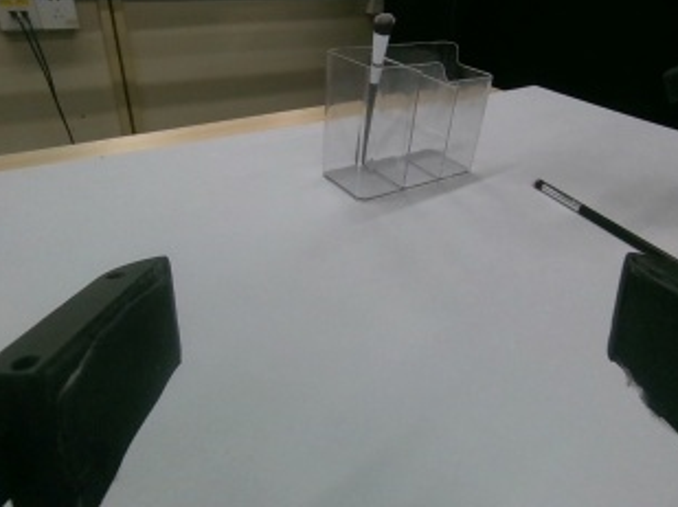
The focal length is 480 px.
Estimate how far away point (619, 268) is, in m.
0.315
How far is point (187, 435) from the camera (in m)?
0.192
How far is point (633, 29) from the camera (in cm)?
103.4
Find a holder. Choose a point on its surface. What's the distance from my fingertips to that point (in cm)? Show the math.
Where the fingertips would meet: at (388, 275), depth ≈ 11.4 cm
Holder: at (402, 124), depth ≈ 34.8 cm
Ahead = object depth - fingertip depth = 34.8 - 11.4 = 23.4 cm
Right of the fingertips ≈ 3.1 cm
Down from the fingertips ≈ -9.5 cm
Straight-line distance = √(ahead² + right² + down²) = √(23.4² + 3.1² + (-9.5)²) = 25.4 cm
